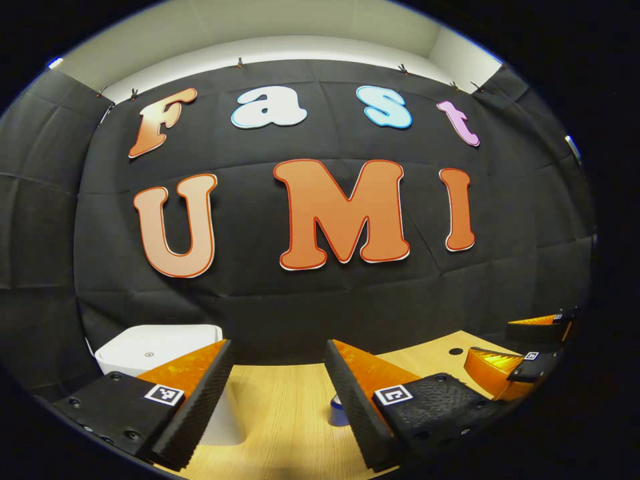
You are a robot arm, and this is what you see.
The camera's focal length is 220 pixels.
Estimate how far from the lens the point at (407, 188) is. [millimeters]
604 mm.

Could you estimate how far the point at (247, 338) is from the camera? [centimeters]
58.2 cm.

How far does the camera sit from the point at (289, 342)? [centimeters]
60.1 cm.

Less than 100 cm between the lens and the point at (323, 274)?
Yes.

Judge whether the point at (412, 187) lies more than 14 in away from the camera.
Yes.

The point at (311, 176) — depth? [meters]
0.569 m.

